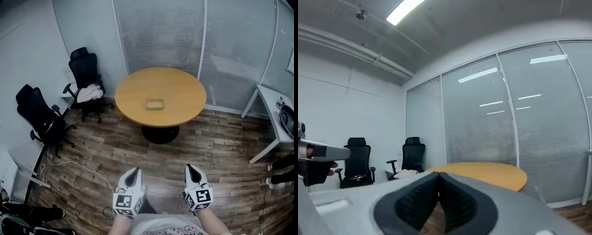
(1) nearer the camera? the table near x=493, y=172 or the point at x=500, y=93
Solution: the table near x=493, y=172
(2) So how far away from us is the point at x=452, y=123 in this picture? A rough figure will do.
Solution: 174 centimeters
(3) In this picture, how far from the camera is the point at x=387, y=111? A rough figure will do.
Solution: 225 centimeters
